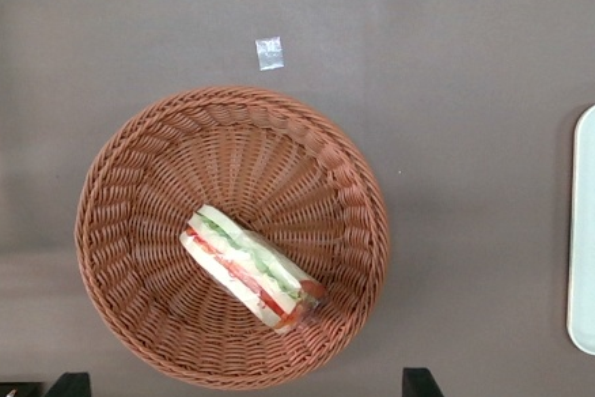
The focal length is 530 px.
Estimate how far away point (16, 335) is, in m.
0.577
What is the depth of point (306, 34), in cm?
52.2
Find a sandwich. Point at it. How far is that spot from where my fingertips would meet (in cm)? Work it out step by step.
Where the fingertips would meet: pixel (243, 353), depth: about 16.3 cm
Sandwich: pixel (247, 267), depth: about 46.2 cm
Ahead = object depth - fingertip depth = 46.2 - 16.3 = 29.9 cm
Right of the fingertips: about -1.8 cm
Down from the fingertips: about 2.0 cm
Total distance = sqrt(ahead^2 + right^2 + down^2) = sqrt(29.9^2 + (-1.8)^2 + 2.0^2) = 30.0 cm
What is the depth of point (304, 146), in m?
0.518
